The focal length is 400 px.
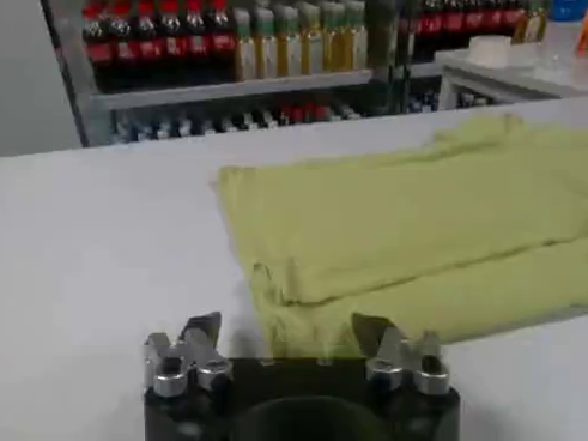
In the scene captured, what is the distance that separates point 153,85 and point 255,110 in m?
0.411

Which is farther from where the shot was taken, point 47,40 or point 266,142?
point 47,40

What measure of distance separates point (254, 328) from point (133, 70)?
115.8 cm

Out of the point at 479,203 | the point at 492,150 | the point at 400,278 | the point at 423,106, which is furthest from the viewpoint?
the point at 423,106

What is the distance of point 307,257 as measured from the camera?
1.008 ft

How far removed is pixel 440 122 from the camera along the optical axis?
598 millimetres

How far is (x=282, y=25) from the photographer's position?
4.027 ft

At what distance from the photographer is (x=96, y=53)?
111.8cm

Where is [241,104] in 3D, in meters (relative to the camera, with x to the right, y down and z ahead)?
(-0.201, -0.434, 1.481)

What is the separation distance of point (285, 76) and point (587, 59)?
0.783m

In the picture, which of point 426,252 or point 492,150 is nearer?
point 426,252

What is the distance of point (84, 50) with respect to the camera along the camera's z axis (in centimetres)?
113.3

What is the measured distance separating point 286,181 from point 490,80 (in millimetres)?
839

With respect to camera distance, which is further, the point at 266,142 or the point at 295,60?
the point at 295,60

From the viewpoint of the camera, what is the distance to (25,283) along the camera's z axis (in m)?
0.289

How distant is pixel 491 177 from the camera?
0.423 meters

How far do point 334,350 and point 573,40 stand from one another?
999 millimetres

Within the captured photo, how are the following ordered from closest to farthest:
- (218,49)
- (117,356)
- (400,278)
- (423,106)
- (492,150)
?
(117,356) → (400,278) → (492,150) → (218,49) → (423,106)

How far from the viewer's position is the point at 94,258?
0.317m

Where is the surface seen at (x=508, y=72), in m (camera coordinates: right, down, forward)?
(0.478, -0.331, 0.923)

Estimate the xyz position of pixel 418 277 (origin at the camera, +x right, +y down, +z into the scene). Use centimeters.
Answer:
(8.7, 4.0, 28.3)

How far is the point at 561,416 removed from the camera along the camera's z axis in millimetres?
196

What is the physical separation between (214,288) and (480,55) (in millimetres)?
1078
